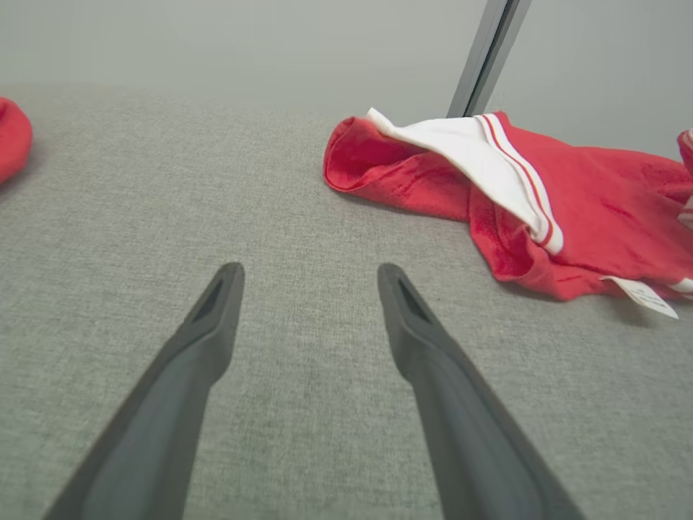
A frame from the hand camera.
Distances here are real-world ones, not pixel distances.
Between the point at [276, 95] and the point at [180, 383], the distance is 0.653 m.
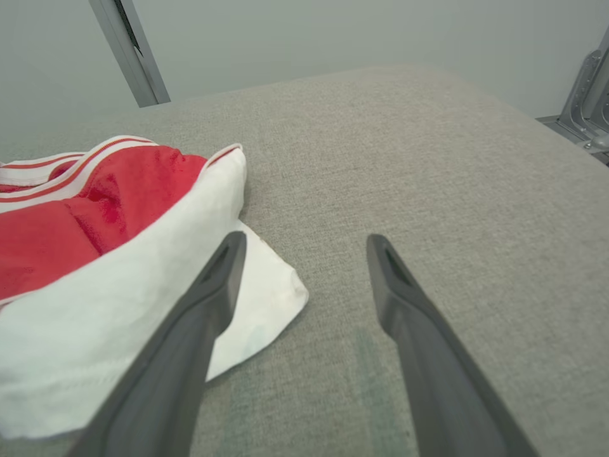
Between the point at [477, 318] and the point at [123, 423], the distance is 0.138 m.
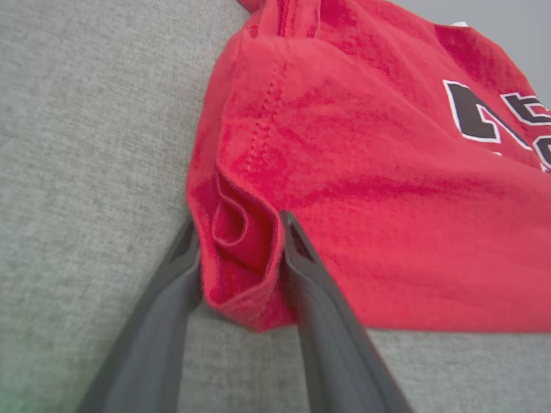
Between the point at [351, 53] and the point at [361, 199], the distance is 0.090 m.
